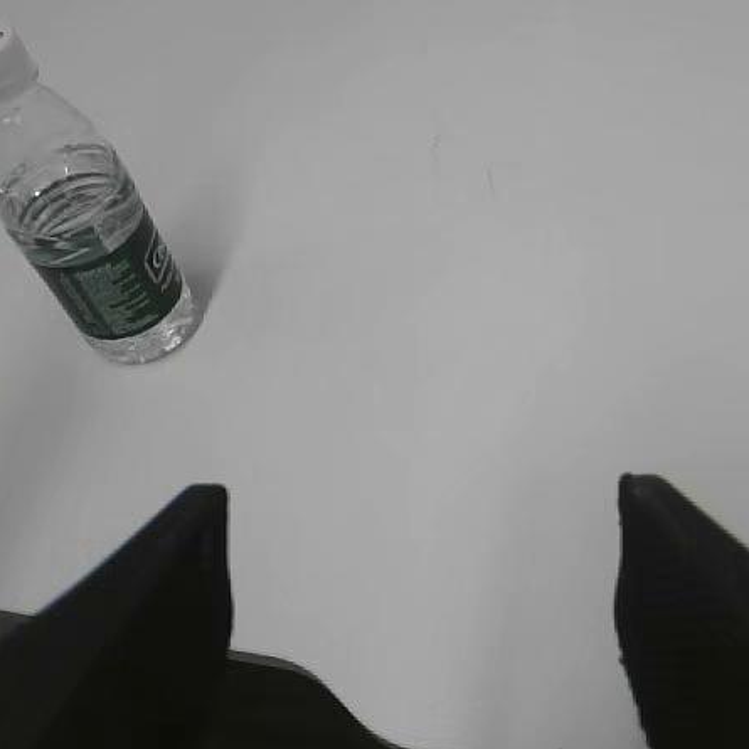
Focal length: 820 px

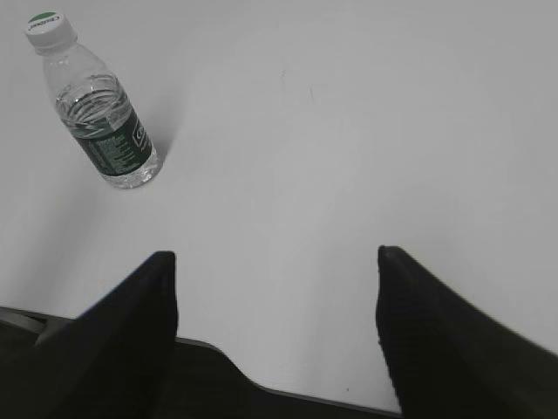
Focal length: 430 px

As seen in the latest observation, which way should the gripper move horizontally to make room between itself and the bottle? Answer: right
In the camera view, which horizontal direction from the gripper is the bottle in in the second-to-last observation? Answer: left
